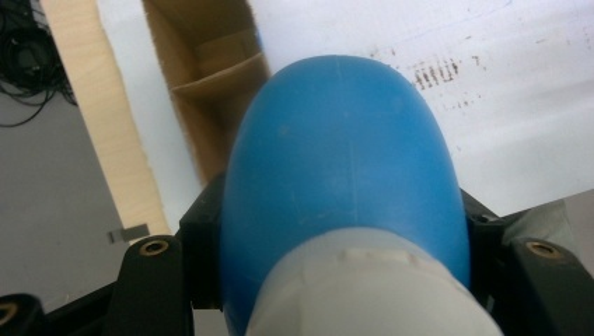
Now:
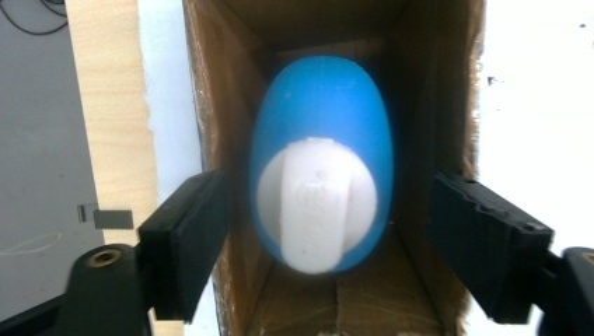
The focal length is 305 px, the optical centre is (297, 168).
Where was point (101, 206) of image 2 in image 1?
[125, 226]
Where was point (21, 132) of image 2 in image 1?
[12, 214]
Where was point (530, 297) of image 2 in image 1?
on the gripper
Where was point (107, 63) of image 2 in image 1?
[112, 133]
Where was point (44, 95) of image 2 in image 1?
[28, 177]
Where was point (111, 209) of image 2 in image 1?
[132, 226]
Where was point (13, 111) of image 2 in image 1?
[1, 197]
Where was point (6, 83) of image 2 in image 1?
out of view
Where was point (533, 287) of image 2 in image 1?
on the gripper
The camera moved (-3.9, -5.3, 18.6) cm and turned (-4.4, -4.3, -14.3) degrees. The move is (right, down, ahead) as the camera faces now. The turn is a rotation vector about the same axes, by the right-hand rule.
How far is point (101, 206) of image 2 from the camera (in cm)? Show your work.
In image 1: (125, 226)
Lens distortion: small
Without the rotation = (125, 226) rotated by (4.4, 4.3, 14.3) degrees = (149, 161)
Shift in x = 149 - 101 = 48 px
Pixels from centre = 149 - 297 = -148 px
Depth = (focal length × move right - pixels from centre × move ahead) / shift = (305 × (-3.9) - (-148) × 18.6) / 48 = (-1189.5 - (-2752.8)) / 48 = 1563.3 / 48 = 32.6 cm
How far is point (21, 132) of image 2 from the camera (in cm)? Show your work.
In image 1: (12, 214)
Lens distortion: small
Without the rotation = (12, 214) rotated by (4.4, 4.3, 14.3) degrees = (52, 124)
Shift in x = 52 - 21 = 31 px
Pixels from centre = 52 - 297 = -245 px
Depth = (focal length × move right - pixels from centre × move ahead) / shift = (305 × (-3.9) - (-245) × 18.6) / 31 = (-1189.5 - (-4557)) / 31 = 3367.5 / 31 = 108.6 cm
